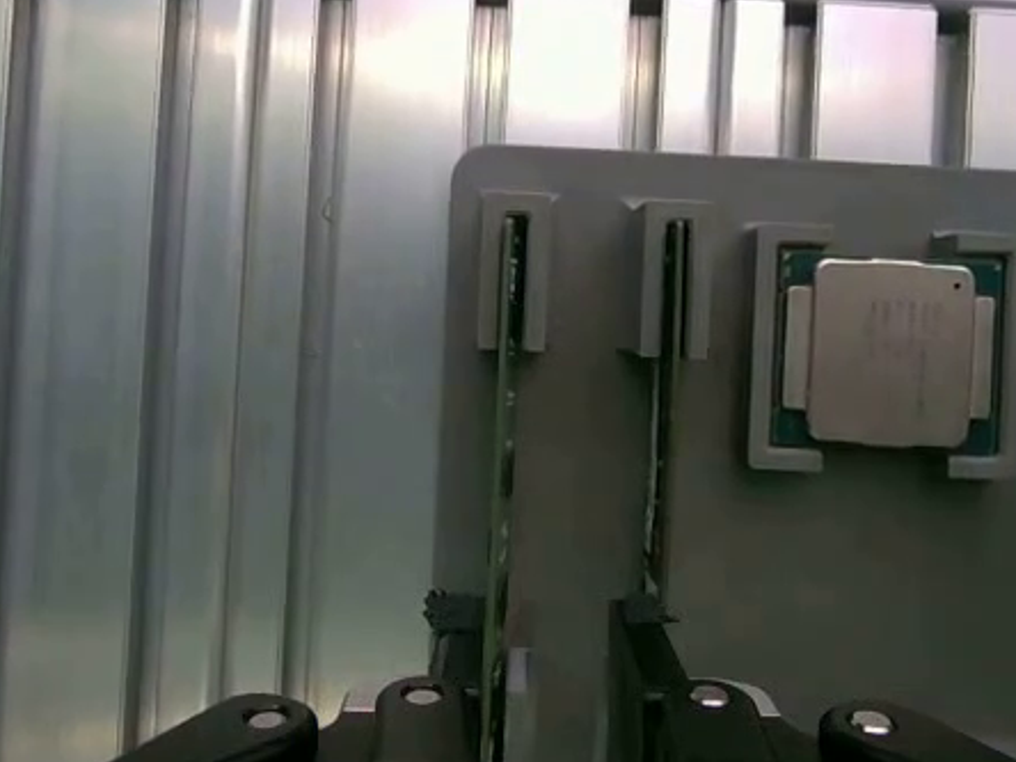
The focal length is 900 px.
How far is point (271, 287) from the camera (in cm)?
22.7
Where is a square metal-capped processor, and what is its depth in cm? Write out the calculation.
Position in the image: (895, 321)
Endpoints: (888, 447), (895, 262)
Apparent span = √((895 − 888)² + (447 − 262)²) = 185 px
Real span ≈ 4.3 cm
Distance = focal length × real span ÷ apparent span = 900 × 4.3 ÷ 185 = 20.9 cm
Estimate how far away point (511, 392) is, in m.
0.21
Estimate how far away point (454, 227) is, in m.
0.22
